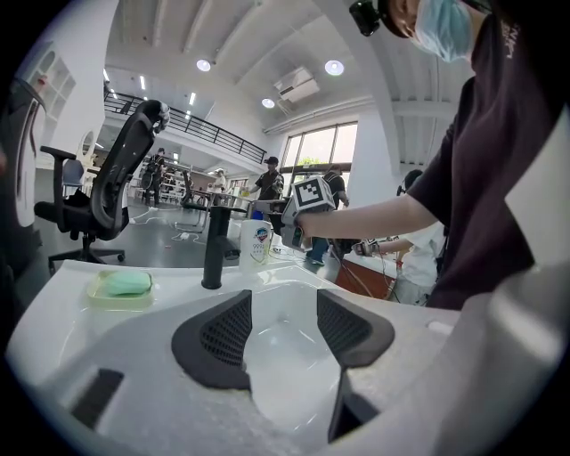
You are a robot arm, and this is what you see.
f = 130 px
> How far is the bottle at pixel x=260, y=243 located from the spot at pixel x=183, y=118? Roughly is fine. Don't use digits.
twenty-two feet
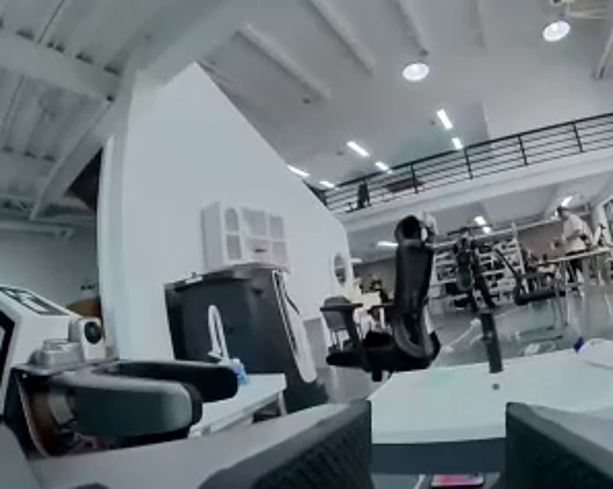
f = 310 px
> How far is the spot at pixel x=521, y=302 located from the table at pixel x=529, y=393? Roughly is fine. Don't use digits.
eight feet
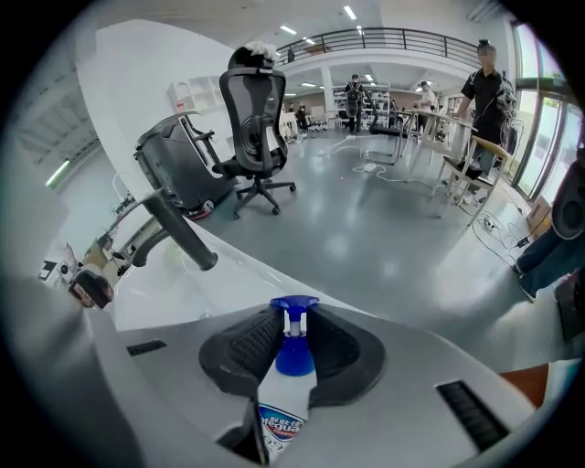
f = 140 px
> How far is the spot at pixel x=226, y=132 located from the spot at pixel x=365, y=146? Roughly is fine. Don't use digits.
nine feet
